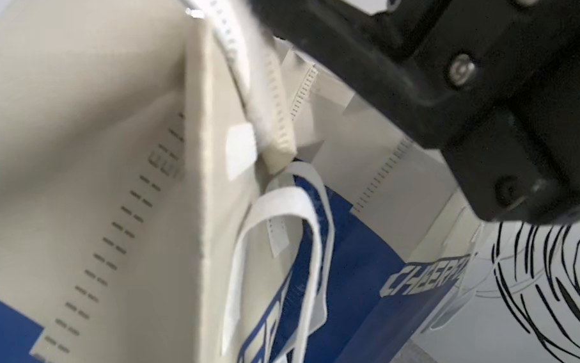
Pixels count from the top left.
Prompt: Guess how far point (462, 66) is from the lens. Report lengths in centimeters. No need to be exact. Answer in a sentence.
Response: I'd say 13 centimeters.

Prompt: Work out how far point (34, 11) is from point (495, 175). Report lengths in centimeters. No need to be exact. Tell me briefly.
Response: Best guess: 12 centimeters.

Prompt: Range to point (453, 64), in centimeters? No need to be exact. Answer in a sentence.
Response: It's 13 centimeters away.

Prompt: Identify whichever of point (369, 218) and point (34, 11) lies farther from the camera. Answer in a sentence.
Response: Point (369, 218) is farther.

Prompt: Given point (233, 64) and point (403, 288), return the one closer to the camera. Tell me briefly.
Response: Looks like point (233, 64).

